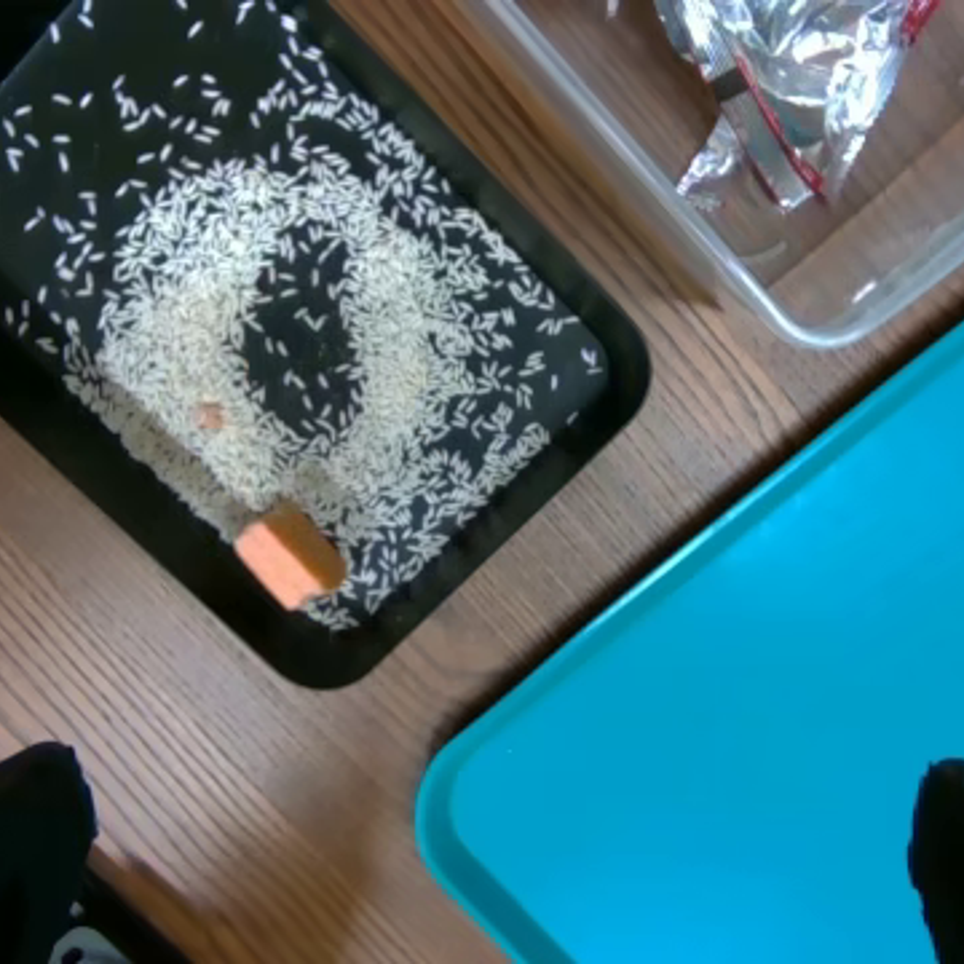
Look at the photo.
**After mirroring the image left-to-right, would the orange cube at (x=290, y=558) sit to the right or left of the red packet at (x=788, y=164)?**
Right

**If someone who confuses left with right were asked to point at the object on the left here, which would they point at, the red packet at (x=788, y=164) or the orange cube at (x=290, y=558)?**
The red packet

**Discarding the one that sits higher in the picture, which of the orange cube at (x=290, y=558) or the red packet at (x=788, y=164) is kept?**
The orange cube

